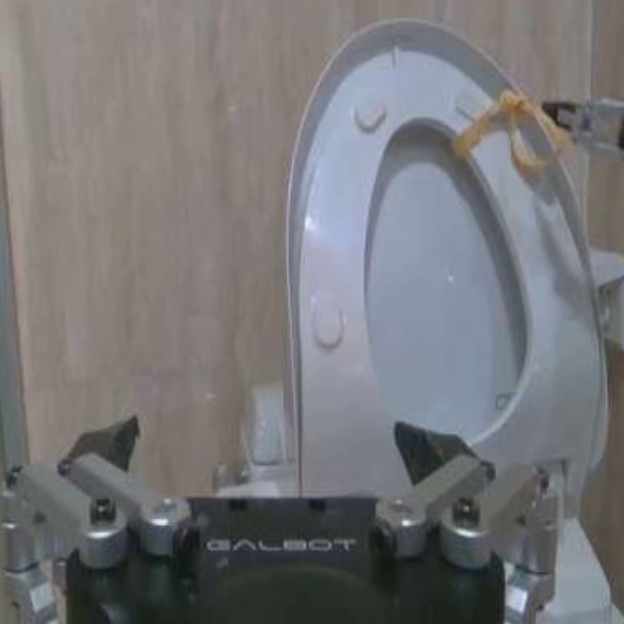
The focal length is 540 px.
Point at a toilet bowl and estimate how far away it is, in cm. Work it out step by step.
Pixel: (444, 296)
Opposite edges: (289, 370), (600, 327)
Size in pixels = √((600 - 289)² + (370 - 327)²) = 314 px
True size ≈ 38.3 cm
Distance = focal length · true size / size in pixels = 540 · 38.3 / 314 = 65.9 cm
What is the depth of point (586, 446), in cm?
67.1
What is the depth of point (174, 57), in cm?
91.8
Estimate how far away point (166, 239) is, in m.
0.942
